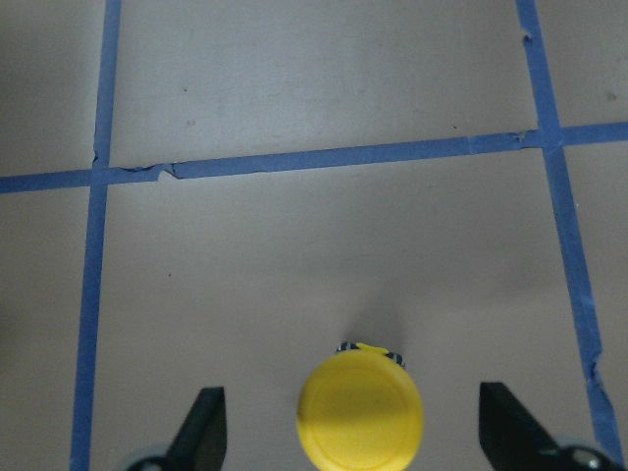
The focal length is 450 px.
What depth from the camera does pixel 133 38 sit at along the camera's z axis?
0.278 meters

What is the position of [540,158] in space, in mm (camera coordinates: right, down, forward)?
(110, -37, 227)

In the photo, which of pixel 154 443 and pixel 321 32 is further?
pixel 321 32

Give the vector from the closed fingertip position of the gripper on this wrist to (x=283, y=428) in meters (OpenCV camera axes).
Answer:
(-0.028, 0.032, 0.053)

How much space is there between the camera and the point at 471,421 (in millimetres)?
203

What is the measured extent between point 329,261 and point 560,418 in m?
0.125

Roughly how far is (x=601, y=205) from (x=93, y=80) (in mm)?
289

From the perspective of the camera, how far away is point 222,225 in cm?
24.1

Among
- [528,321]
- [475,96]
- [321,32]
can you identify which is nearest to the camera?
[528,321]

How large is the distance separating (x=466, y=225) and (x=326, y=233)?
70mm

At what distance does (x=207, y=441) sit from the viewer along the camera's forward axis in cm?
12.5

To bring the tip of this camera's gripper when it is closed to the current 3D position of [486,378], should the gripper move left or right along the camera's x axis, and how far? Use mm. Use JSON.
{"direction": "right", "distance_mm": 65}

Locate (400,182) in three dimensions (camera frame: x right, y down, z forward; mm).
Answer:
(42, -26, 234)

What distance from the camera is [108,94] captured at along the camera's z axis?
0.270m

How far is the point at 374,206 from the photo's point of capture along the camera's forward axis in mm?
232

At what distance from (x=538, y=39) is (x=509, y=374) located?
175mm

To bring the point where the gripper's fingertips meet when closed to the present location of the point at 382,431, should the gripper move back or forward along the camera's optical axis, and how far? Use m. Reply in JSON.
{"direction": "back", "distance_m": 0.027}

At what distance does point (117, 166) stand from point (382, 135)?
15.0 centimetres

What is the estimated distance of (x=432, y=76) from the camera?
0.246m

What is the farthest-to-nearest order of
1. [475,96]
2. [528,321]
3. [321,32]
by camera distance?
[321,32]
[475,96]
[528,321]

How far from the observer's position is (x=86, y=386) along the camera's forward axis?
9.04 inches

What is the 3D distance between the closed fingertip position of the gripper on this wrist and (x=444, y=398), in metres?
0.068

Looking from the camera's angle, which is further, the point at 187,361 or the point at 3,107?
the point at 3,107

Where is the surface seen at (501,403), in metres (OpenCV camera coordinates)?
(0.053, 0.049, 0.131)

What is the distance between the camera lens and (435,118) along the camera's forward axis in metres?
0.240

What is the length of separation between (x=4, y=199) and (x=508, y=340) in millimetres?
284

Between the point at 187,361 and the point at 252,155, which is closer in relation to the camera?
the point at 187,361
